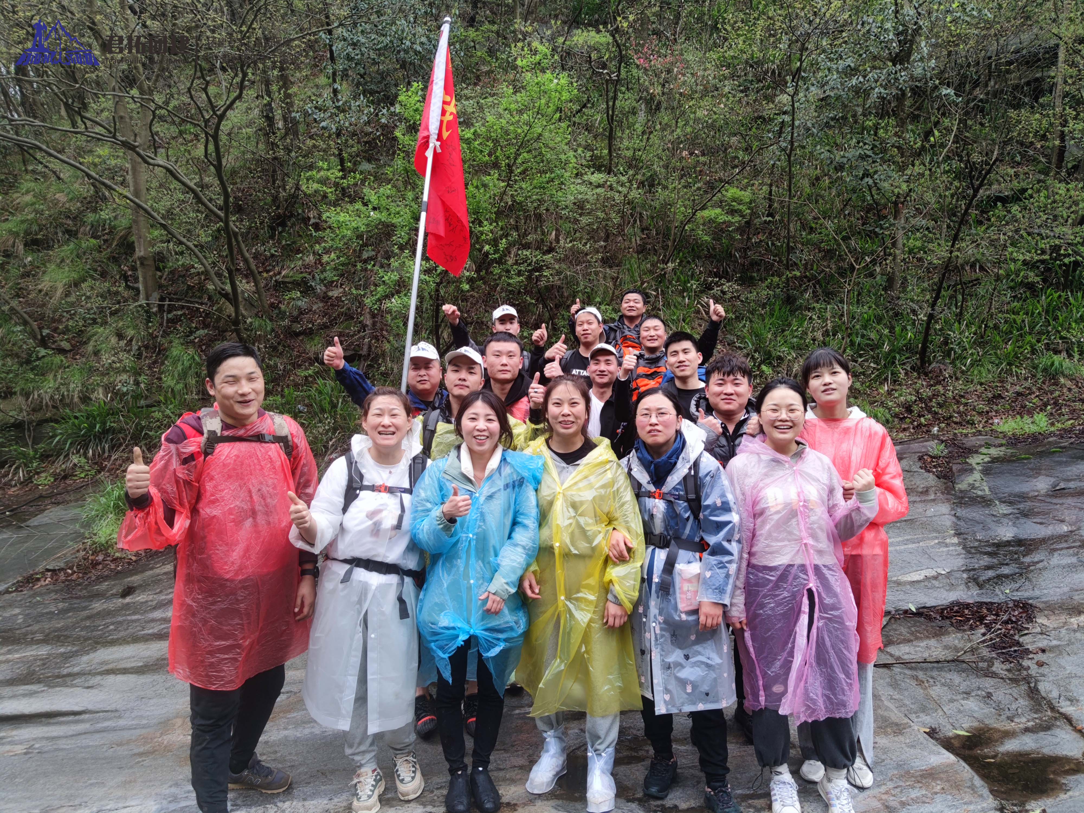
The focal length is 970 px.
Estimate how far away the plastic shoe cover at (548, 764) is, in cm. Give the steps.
Edge pixels: (563, 726), (537, 794)
True size across the view ≈ 28.0 cm
Apparent size = sqrt((563 - 537)^2 + (794 - 726)^2) = 73 px
Distance from the camera = focal length * true size / apparent size = 970 * 28.0 / 73 = 372.1 cm
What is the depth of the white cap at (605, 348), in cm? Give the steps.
Edge pixels: (589, 353), (617, 352)
True size across the view ≈ 14.9 cm
Apparent size = sqrt((617 - 589)^2 + (353 - 352)^2) = 28 px
Distance from the camera = focal length * true size / apparent size = 970 * 14.9 / 28 = 516.2 cm
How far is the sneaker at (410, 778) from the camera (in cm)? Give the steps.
Edge pixels: (402, 755), (414, 799)
True size across the view ≈ 17.5 cm
Apparent size = sqrt((414 - 402)^2 + (799 - 755)^2) = 46 px
Distance from the camera = focal length * true size / apparent size = 970 * 17.5 / 46 = 369.0 cm
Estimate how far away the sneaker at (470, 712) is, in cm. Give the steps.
Edge pixels: (473, 692), (470, 736)
True size across the view ≈ 20.3 cm
Apparent size = sqrt((473 - 470)^2 + (736 - 692)^2) = 44 px
Distance from the camera = focal length * true size / apparent size = 970 * 20.3 / 44 = 447.5 cm
